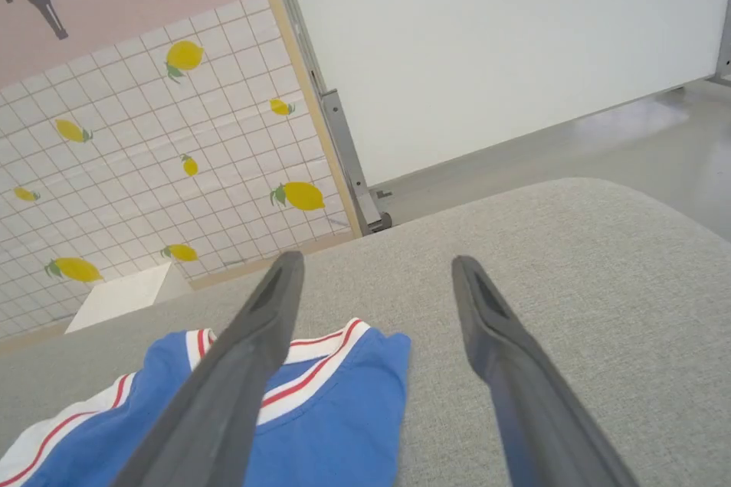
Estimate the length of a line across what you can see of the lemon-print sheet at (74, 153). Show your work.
True size ~ 48.7 cm
Edge pixels: (48, 70), (114, 277)
Size in the image = sqrt((114 - 48)**2 + (277 - 70)**2) = 217 px
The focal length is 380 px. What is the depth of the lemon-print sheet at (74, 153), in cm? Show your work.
Depth = focal length * true size / size in the image = 380 * 48.7 / 217 = 85.3 cm
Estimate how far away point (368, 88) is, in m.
0.975
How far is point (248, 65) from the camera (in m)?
0.735
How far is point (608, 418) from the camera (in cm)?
21.8
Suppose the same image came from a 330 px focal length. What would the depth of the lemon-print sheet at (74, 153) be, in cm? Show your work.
Depth = focal length * true size / size in the image = 330 * 48.7 / 217 = 74.1 cm
